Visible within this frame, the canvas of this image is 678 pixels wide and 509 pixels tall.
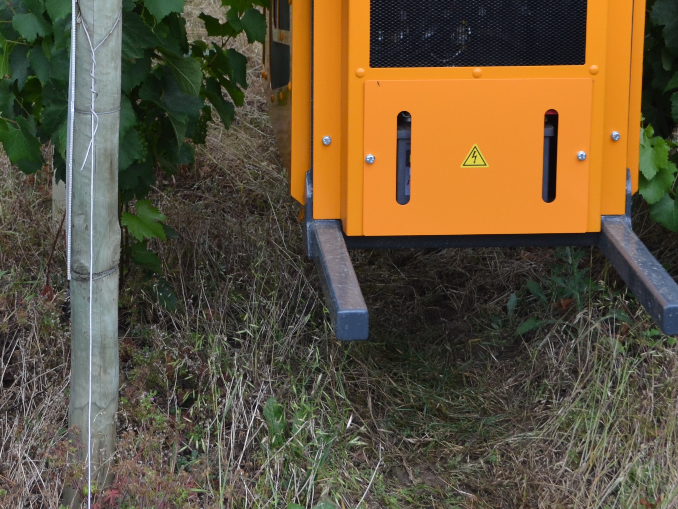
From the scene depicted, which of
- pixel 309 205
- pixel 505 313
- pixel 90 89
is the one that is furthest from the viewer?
pixel 505 313

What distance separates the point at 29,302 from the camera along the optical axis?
3.64 m

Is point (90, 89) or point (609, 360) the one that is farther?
point (609, 360)

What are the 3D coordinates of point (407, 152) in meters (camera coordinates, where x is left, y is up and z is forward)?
(-0.16, 0.25, 3.20)

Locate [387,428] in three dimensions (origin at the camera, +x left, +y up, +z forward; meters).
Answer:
(-0.13, -0.47, 3.64)

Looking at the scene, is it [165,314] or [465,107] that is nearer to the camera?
[465,107]

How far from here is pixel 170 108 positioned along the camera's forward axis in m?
3.47

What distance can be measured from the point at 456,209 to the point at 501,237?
0.15 m

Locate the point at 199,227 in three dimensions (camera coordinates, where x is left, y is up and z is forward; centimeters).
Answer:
(45, 9, 420)

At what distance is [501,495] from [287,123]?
3.63ft

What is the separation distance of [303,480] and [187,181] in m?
1.67

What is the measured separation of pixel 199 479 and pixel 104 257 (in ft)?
2.12

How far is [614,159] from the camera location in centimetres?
331

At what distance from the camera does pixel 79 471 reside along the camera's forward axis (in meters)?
3.05

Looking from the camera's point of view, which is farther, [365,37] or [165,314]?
[165,314]

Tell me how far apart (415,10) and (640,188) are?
103cm

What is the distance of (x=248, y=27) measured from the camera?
12.4 ft

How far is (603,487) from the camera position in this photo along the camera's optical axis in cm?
337

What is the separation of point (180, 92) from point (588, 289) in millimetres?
1336

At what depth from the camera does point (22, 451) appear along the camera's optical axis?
124 inches

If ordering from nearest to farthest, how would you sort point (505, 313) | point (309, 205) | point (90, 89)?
point (90, 89), point (309, 205), point (505, 313)

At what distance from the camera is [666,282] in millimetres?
3067

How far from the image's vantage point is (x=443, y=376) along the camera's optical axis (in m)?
3.94
